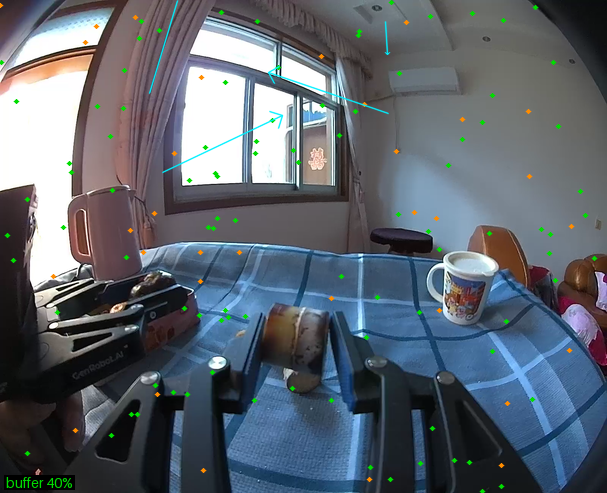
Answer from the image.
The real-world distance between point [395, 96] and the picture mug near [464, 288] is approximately 271 cm.
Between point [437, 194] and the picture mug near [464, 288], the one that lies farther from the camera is point [437, 194].
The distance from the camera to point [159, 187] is 107 cm.
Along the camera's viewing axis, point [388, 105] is 209 cm out.
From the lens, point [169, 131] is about 101 cm away.
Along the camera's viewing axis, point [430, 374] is 21 cm out.
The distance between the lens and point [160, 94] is 81 cm.
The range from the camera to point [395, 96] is 199 cm.
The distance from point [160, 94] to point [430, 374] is 142 cm.
